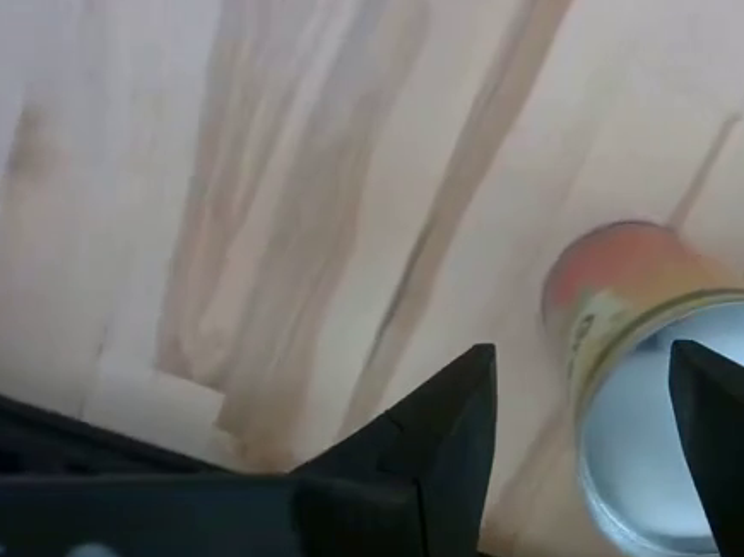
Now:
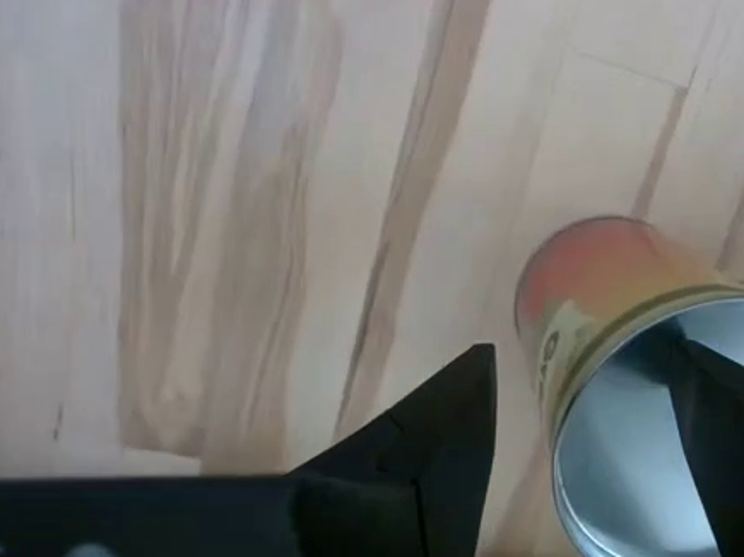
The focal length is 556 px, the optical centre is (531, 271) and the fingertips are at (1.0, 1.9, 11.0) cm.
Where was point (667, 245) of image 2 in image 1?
[698, 254]
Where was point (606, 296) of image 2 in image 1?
[639, 287]
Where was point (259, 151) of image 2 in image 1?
[330, 113]
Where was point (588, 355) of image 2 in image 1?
[621, 338]
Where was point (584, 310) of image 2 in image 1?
[620, 297]
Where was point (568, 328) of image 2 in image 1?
[604, 312]
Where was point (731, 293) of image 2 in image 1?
out of view
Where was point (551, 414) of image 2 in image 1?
[580, 390]
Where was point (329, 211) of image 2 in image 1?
[385, 180]
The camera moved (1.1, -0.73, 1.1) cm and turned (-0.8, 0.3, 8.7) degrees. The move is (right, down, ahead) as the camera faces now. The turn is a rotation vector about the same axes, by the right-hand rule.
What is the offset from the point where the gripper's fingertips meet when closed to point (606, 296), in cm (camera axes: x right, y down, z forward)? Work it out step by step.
In image 1: (639, 287)
Lens distortion: small
Corrected for the turn = (639, 287) rotated by (0.8, -0.3, -8.7) degrees = (637, 263)
Disparity in y = 263 - 296 = -33 px
Pixels from centre = 263 - 271 = -8 px
Depth = (focal length × move down - pixels from centre × move ahead) / disparity = (556 × (-0.73) - (-8) × 1.1) / (-33) = (-405.88 - (-8.8)) / (-33) = -397.08 / (-33) = 12.0 cm
Right of the camera = (x - centre x) × depth / focal length = (606 - 531) × 12.0 / 556 = 1.6 cm
Down from the camera = (y - centre y) × depth / focal length = (296 - 271) × 12.0 / 556 = 0.5 cm
From the fingertips = (right, down, depth) - fingertips = (1.6, 0.5, 12.0) - (1.0, 1.9, 11.0) = (0.6, -1.4, 1.0) cm
Between the fingers? maybe
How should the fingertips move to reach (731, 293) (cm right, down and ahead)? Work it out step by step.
In image 1: out of view, so can't triangulate
Depth ≈ 10.3 cm
Right of the camera = (x - centre x) × depth / focal length = (731 - 531) × 10.3 / 556 = 3.7 cm
Down from the camera = (y - centre y) × depth / focal length = (293 - 271) × 10.3 / 556 = 0.4 cm
From the fingertips = (right, down, depth) - fingertips = (3.7, 0.4, 10.3) - (1.0, 1.9, 11.0) = (2.7, -1.5, -0.7) cm
Between the fingers? maybe
